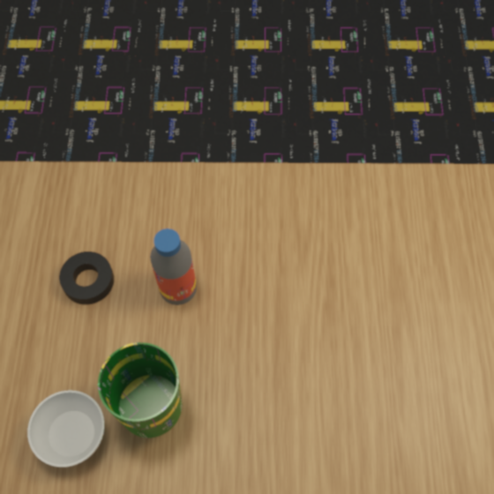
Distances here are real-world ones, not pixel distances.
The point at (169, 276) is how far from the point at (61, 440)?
23.3 cm
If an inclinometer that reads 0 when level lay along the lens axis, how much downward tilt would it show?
63°
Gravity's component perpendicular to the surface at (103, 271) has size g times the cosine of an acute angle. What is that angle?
0°
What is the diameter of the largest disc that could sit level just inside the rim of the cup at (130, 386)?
8.4 cm
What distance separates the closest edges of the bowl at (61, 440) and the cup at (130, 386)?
1.3 cm
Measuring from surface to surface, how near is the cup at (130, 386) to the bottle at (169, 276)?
9.1 cm
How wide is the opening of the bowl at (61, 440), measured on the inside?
8.4 cm
